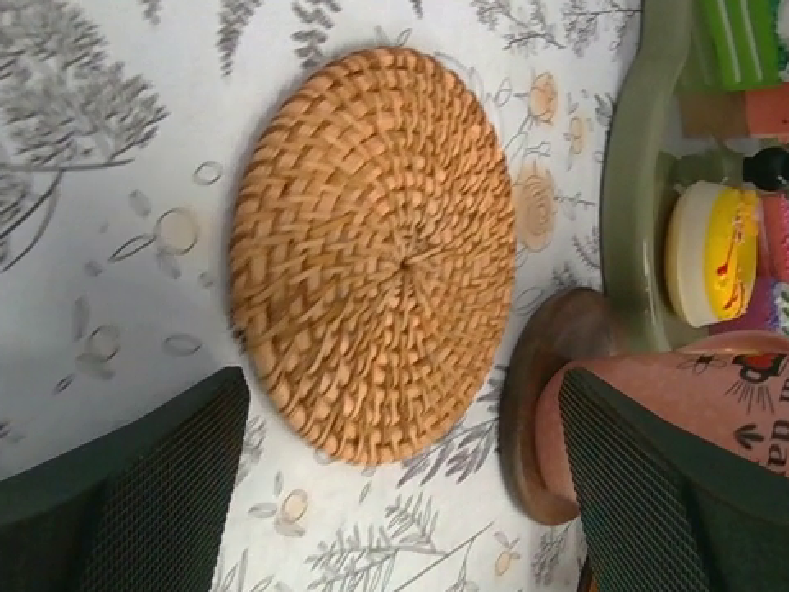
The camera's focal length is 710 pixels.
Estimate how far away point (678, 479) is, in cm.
8.6
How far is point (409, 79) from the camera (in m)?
0.180
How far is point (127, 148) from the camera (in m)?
0.130
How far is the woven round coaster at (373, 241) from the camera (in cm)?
17.7
